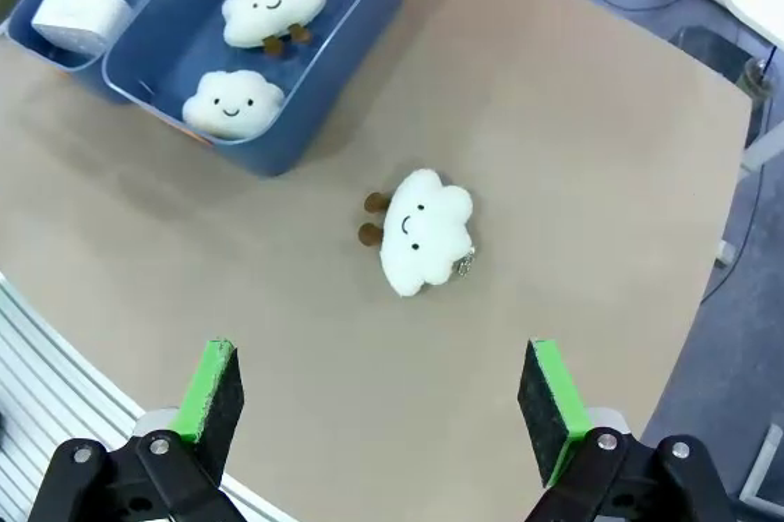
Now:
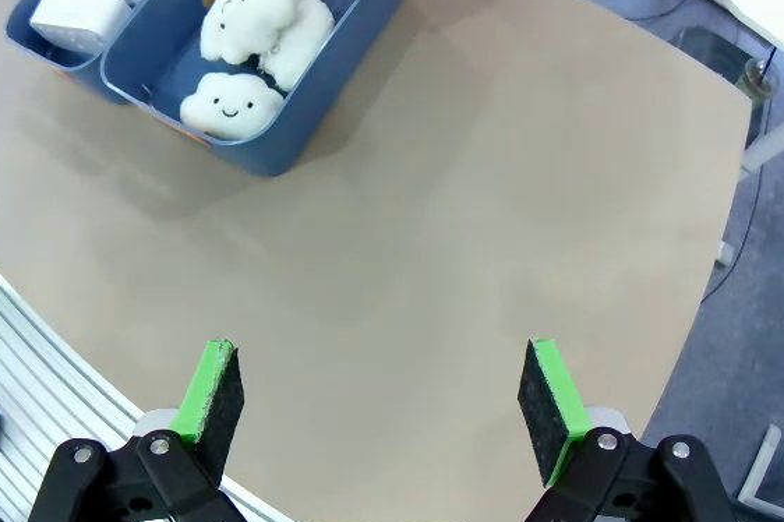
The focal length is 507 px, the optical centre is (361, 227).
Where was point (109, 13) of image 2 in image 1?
[110, 13]
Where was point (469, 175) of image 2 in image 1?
[470, 174]
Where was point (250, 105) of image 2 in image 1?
[250, 102]
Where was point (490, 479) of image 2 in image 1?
[491, 477]
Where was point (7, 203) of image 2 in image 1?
[9, 203]
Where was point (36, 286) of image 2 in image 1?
[38, 286]
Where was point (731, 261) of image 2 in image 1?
[732, 261]
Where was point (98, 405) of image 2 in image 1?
[100, 405]
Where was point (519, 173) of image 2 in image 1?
[520, 172]
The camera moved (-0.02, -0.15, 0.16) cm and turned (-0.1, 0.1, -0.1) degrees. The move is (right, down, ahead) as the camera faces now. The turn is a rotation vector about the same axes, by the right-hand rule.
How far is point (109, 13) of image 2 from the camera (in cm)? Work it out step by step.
Same point in image 1: (110, 13)
Lens distortion: too large to triangulate
Depth ≈ 44.9 cm
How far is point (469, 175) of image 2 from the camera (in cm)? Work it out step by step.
Same point in image 1: (470, 174)
Lens distortion: small
Corrected for the turn = (470, 174) rotated by (0.1, -0.1, 0.1) degrees = (469, 173)
Shift in y = 173 − 175 = -2 px, too small to triangulate
Depth ≈ 44.7 cm
